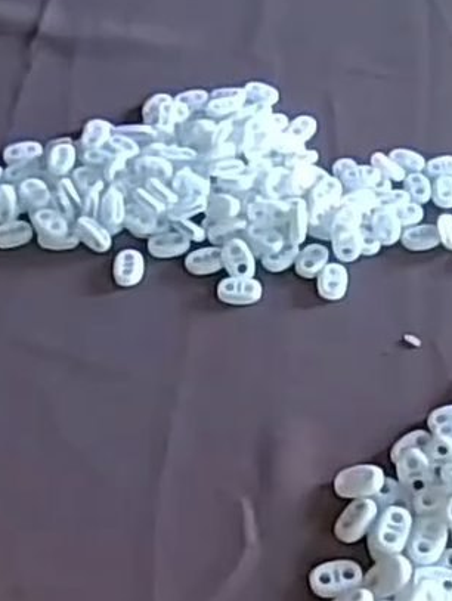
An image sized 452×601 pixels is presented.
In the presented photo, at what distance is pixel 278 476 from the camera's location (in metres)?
0.468

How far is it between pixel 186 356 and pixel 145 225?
8.8 cm

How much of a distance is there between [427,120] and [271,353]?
208mm

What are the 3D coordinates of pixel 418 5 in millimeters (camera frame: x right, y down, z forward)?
(136, -208, 707)

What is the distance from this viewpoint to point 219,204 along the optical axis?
0.565 metres

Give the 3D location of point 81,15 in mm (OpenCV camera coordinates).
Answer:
(-98, -195, 704)

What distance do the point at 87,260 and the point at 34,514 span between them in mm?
152

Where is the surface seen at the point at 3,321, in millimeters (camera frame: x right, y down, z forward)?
(-114, 10, 534)

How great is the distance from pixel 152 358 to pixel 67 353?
4.3 centimetres

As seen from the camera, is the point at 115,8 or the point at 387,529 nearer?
the point at 387,529

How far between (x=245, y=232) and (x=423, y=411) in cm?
14.1

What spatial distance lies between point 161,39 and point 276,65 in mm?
82

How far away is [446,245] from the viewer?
0.555 meters

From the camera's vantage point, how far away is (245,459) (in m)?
0.476

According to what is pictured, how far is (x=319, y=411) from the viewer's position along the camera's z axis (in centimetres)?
49.1

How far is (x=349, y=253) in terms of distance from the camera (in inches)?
21.67

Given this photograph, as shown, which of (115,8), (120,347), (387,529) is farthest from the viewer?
(115,8)

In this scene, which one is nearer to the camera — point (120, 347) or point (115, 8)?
point (120, 347)

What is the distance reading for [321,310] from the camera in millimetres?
531

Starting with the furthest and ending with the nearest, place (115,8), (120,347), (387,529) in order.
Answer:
(115,8) → (120,347) → (387,529)

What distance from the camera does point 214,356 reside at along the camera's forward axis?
515 millimetres

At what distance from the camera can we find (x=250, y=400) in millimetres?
498
